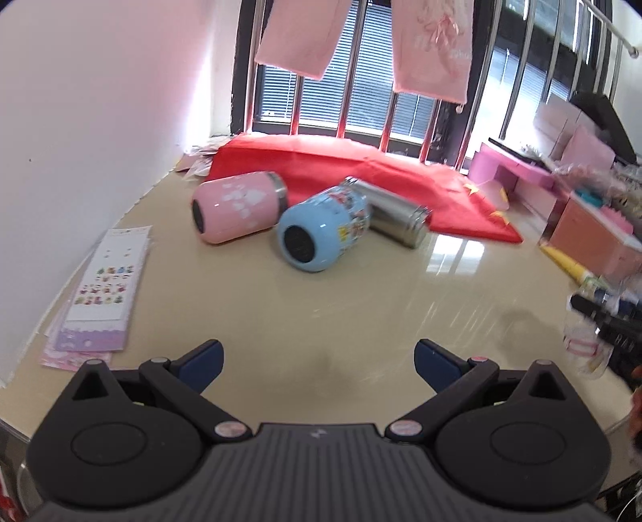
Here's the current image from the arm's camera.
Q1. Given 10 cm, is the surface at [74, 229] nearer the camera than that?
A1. No.

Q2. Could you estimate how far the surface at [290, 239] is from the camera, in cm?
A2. ~33.6 cm.

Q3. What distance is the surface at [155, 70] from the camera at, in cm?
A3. ~39.8 cm.

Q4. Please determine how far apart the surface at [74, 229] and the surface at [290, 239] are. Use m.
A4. ~0.286 m.

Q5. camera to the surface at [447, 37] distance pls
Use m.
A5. ~0.507 m.

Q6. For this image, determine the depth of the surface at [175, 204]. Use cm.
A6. ~45.7 cm.

